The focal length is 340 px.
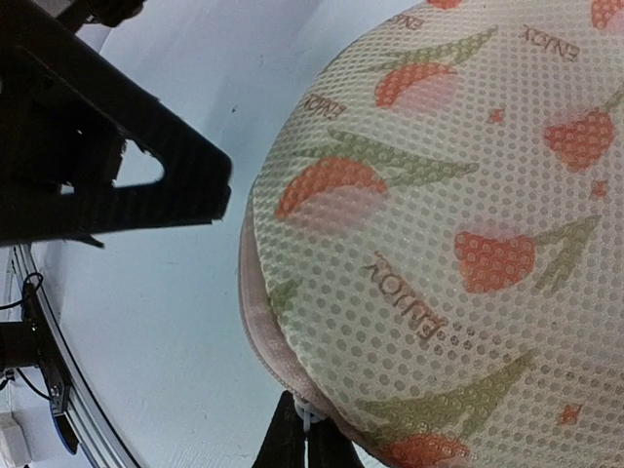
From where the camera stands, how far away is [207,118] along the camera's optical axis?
0.23m

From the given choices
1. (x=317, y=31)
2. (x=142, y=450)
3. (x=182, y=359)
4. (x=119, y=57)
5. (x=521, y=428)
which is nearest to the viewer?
(x=521, y=428)

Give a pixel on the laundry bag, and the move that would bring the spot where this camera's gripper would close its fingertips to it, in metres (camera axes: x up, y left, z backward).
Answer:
(458, 195), offset (0.061, -0.037, 0.019)

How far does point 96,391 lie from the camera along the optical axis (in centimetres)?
28.9

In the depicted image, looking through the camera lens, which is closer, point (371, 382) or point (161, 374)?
point (371, 382)

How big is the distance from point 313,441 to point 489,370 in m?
0.04

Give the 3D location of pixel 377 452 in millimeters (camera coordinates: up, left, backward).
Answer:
(-53, -17, -68)

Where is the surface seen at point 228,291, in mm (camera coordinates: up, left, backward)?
(-35, 47, -202)

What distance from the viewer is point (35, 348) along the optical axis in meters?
0.32

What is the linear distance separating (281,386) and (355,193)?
5.41 inches

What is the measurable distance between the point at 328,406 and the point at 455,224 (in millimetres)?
54

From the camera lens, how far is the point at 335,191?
0.282 feet

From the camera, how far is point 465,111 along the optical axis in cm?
8.1

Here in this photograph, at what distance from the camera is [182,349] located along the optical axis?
8.64 inches

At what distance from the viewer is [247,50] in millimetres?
215

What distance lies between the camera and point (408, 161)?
0.268 feet

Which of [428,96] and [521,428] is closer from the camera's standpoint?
[521,428]

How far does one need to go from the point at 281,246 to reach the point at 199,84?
0.21 metres
